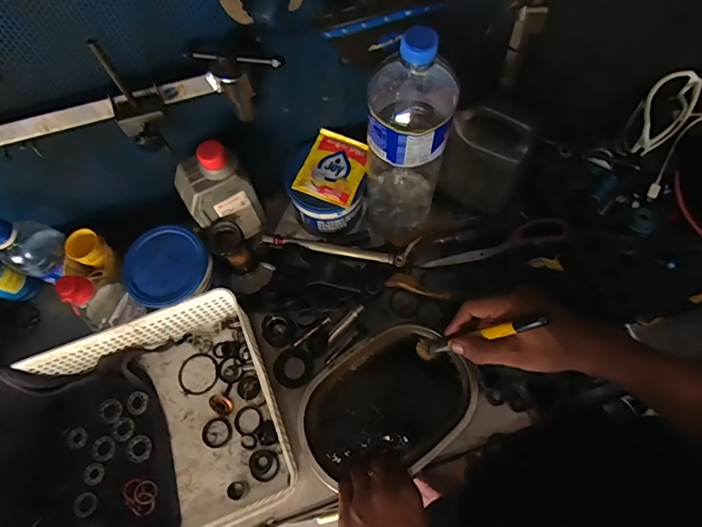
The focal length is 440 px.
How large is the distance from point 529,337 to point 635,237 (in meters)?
0.245

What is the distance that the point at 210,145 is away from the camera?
473 millimetres

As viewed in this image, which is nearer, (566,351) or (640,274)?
(566,351)

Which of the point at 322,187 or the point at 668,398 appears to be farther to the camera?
the point at 322,187

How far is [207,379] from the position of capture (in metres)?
0.566

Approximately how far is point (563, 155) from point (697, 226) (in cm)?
17.8

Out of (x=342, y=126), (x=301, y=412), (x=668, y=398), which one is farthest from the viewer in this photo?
(x=342, y=126)

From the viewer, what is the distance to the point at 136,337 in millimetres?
544

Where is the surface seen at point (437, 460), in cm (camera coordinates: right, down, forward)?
(10.0, 22.9, 50.7)

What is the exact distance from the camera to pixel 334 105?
55.1 centimetres

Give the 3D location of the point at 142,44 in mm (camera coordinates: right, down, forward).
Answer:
(-187, -197, 393)

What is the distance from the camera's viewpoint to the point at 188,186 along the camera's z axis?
19.55 inches

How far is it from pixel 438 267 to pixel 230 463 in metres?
0.362

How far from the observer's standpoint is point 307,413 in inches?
20.67

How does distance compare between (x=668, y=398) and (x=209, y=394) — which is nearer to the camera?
(x=668, y=398)

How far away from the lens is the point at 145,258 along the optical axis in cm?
53.2

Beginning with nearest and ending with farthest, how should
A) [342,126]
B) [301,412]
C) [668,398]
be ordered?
[668,398] < [301,412] < [342,126]

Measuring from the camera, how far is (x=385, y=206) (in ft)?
2.091

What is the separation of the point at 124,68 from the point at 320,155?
0.801 feet

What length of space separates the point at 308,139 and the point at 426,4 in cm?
23.1

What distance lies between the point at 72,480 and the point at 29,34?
0.495m

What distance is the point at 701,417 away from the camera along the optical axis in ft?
1.240

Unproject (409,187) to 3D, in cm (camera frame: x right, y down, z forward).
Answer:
(8.5, -11.0, 63.1)
